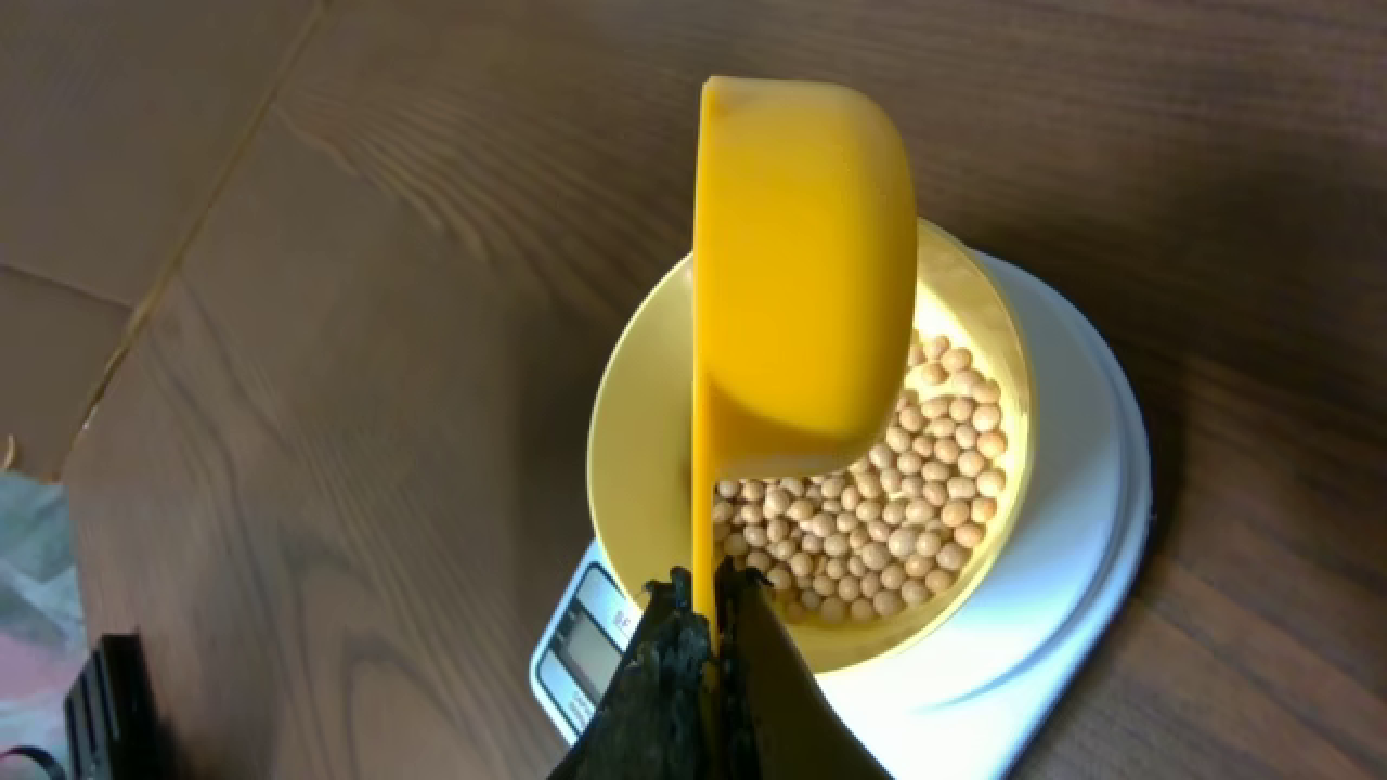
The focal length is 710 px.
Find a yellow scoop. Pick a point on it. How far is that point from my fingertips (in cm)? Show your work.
Where the fingertips would meet: pixel (685, 645), depth ≈ 9.5 cm
Yellow scoop: pixel (807, 196), depth ≈ 9.5 cm
Forward = object depth - fingertip depth = 9.5 - 9.5 = 0.0 cm
Right of the fingertips ≈ 1.6 cm
Down from the fingertips ≈ -6.0 cm
Distance = √(forward² + right² + down²) = √(0.0² + 1.6² + (-6.0)²) = 6.2 cm
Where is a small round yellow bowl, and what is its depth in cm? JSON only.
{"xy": [638, 436], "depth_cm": 21.0}
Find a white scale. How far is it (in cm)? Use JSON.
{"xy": [945, 705], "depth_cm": 18.5}
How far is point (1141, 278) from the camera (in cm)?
21.3
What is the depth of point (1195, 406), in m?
0.195
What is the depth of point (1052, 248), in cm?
23.1
